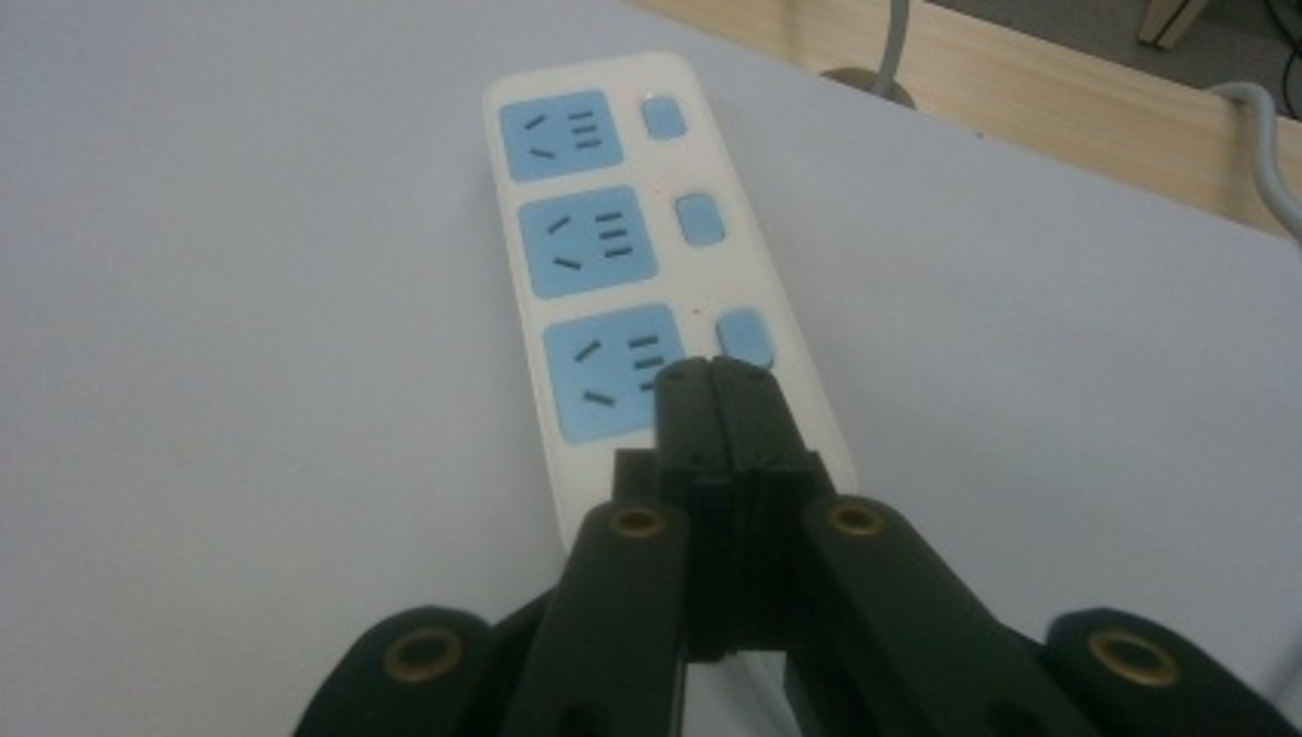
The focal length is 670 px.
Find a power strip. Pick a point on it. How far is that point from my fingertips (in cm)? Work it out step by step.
Where the fingertips would meet: at (702, 419), depth: about 11.2 cm
Power strip: at (649, 287), depth: about 18.0 cm
Forward = object depth - fingertip depth = 18.0 - 11.2 = 6.8 cm
Right of the fingertips: about -0.9 cm
Down from the fingertips: about -3.1 cm
Straight-line distance = sqrt(forward^2 + right^2 + down^2) = sqrt(6.8^2 + (-0.9)^2 + (-3.1)^2) = 7.5 cm
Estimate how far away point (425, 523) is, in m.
0.180
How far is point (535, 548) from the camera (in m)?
0.177
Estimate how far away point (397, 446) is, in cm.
19.0
